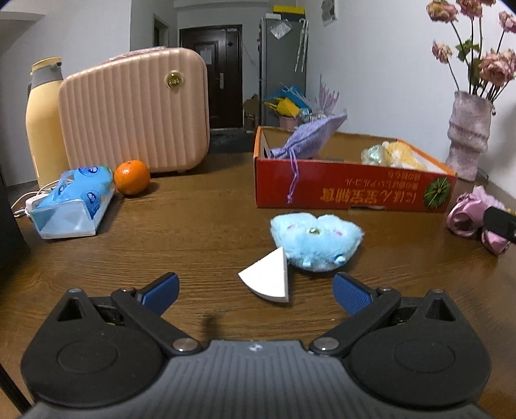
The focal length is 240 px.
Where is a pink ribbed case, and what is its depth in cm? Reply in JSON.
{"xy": [135, 109], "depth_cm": 35.5}
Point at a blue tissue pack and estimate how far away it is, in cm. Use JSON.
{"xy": [72, 201], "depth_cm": 23.8}
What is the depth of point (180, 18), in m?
3.231
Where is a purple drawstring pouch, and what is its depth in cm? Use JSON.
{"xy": [306, 140], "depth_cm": 30.9}
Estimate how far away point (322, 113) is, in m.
2.146
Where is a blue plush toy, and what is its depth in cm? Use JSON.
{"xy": [314, 239], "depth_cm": 20.5}
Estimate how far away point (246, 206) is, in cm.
33.4
